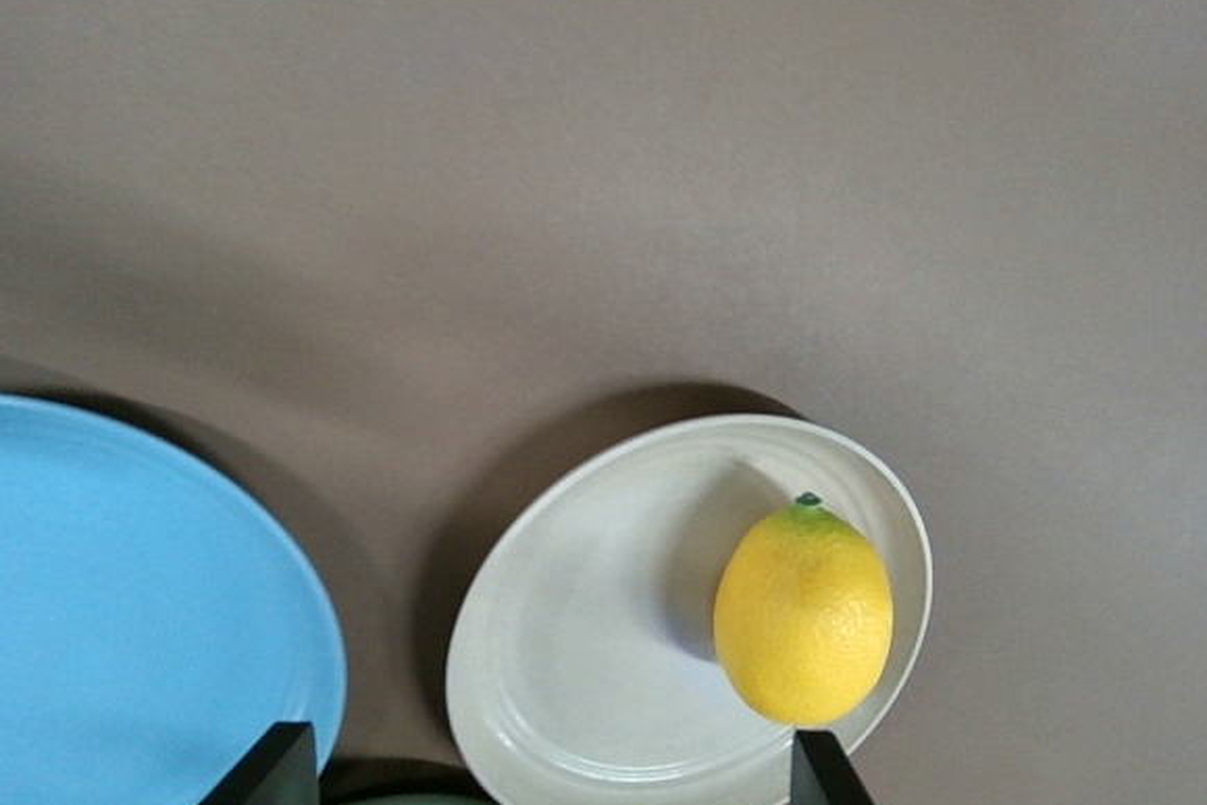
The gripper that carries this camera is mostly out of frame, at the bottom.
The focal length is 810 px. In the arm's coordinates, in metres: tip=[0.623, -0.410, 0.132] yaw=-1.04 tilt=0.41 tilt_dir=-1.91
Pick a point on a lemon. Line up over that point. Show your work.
Lemon: pixel (804, 610)
Going straight down, the gripper lands at: (471, 496)
Offset right in the picture ≈ 0.101 m
Offset up in the picture ≈ -0.030 m
Picture right, in the arm's axes = (cos(yaw), sin(yaw)) = (cos(-1.04), sin(-1.04)) = (0.506, -0.862)
Picture up, in the arm's axes = (-sin(yaw), cos(yaw)) = (0.862, 0.506)
Move = offset right × picture right + offset up × picture up = 0.101 × (0.506, -0.862) + (-0.030) × (0.862, 0.506) = (0.025, -0.102) m
Target = tip + move = (0.623, -0.410) + (0.025, -0.102) = (0.648, -0.512) m
Length of the move = √(0.025² + (-0.102)²) = 0.105 m
Lined up to begin with (within 0.02 m)? 0.105 ≥ 0.02, so no
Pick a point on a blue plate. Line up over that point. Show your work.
Blue plate: pixel (134, 620)
Going straight down, the gripper lands at: (471, 496)
Offset right in the picture ≈ -0.114 m
Offset up in the picture ≈ -0.027 m
Picture right, in the arm's axes = (cos(yaw), sin(yaw)) = (cos(-1.04), sin(-1.04)) = (0.506, -0.862)
Picture up, in the arm's axes = (-sin(yaw), cos(yaw)) = (0.862, 0.506)
Move = offset right × picture right + offset up × picture up = -0.114 × (0.506, -0.862) + (-0.027) × (0.862, 0.506) = (-0.081, 0.085) m
Target = tip + move = (0.623, -0.410) + (-0.081, 0.085) = (0.542, -0.325) m
Length of the move = √((-0.081)² + 0.085²) = 0.117 m
Lined up to begin with (within 0.02 m)? 0.117 ≥ 0.02, so no
